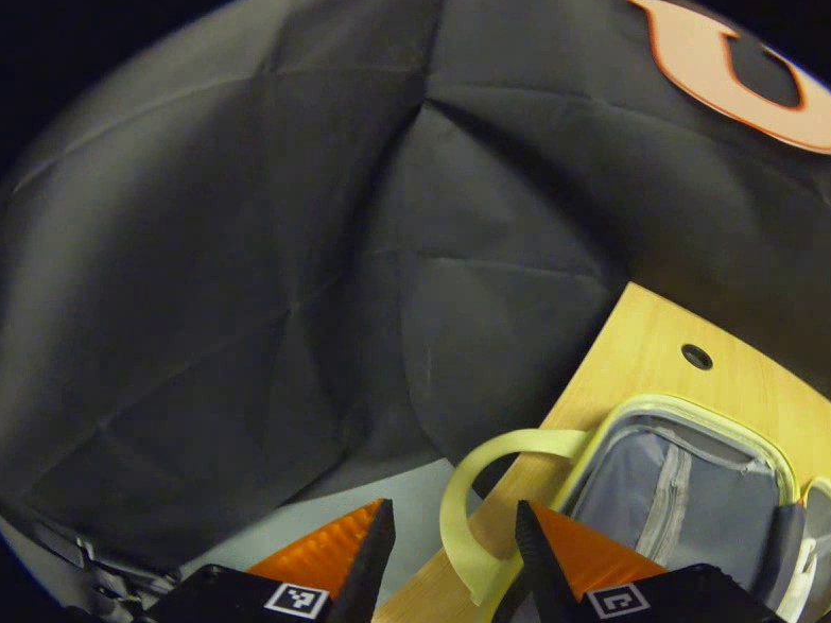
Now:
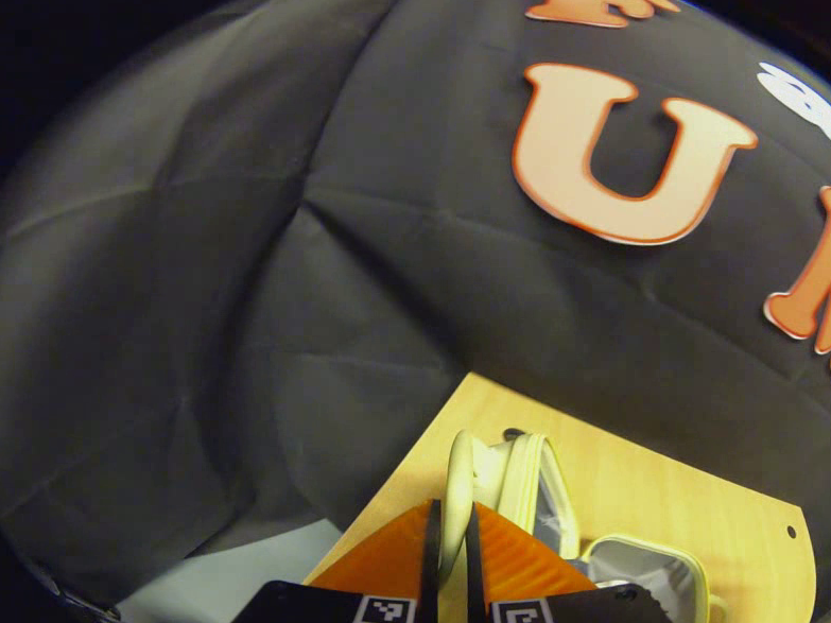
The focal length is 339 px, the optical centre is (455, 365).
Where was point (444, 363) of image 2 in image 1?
[600, 271]
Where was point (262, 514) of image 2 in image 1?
[375, 452]
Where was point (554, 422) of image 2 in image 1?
[727, 344]
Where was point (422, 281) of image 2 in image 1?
[580, 174]
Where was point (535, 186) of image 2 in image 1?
[687, 83]
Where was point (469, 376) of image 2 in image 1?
[630, 287]
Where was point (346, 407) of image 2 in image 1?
[487, 323]
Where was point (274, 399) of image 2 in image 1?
[402, 315]
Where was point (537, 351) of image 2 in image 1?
[711, 259]
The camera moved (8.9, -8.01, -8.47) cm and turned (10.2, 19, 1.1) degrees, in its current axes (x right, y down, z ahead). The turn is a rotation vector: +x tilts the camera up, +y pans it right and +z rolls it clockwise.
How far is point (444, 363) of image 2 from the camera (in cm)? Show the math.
Same point in image 1: (600, 271)
Lens distortion: too large to triangulate
Depth by eye ≈ 72.9 cm
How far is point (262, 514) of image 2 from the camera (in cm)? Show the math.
Same point in image 1: (375, 452)
Lens distortion: too large to triangulate
Depth by eye ≈ 83.3 cm
